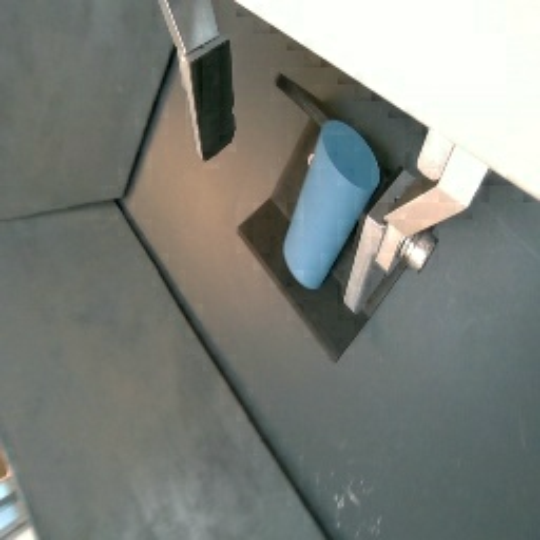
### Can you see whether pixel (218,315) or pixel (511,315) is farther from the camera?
pixel (218,315)

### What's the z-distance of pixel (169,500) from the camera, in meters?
The camera is 0.315 metres from pixel (169,500).

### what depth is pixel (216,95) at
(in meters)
Estimated at 0.150 metres.

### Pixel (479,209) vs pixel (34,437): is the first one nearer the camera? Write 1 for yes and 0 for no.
1

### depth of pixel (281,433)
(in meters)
I'd estimate 0.333 metres.

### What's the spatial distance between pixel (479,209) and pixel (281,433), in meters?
Around 0.230 metres, point to point.

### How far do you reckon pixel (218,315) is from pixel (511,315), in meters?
They're about 0.259 metres apart.

